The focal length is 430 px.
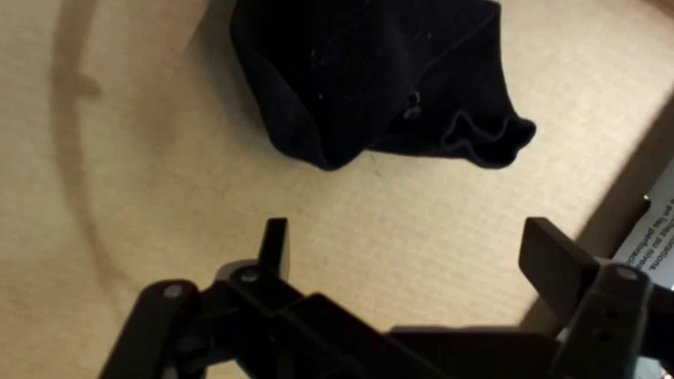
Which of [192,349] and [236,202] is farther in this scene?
[236,202]

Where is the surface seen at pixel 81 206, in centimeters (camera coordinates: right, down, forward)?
(-11.7, 0.8, 19.5)

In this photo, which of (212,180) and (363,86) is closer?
(363,86)

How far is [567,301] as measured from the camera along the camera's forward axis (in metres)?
0.132

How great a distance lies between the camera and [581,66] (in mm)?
206

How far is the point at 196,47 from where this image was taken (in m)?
0.181

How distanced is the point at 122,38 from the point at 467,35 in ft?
0.468

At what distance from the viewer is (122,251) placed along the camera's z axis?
0.204 meters

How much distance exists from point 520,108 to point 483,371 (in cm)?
15.7

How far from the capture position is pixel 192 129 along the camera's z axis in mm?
191

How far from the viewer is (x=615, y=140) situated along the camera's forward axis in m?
0.220

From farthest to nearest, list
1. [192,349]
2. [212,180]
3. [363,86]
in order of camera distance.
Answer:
[212,180], [363,86], [192,349]

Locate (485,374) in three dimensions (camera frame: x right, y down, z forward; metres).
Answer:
(0.029, 0.036, 0.083)

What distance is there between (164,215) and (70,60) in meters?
0.076

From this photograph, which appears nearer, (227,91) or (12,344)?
(227,91)

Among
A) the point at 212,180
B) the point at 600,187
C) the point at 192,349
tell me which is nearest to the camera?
the point at 192,349

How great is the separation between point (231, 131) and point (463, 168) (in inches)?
4.45

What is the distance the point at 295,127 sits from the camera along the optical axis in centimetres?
18.0

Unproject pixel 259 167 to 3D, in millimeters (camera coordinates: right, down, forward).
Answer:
(-36, -10, 200)

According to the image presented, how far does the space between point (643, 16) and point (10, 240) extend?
30.9cm

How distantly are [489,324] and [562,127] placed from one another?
114 millimetres

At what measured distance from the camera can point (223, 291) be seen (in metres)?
0.114

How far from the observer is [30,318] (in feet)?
0.681
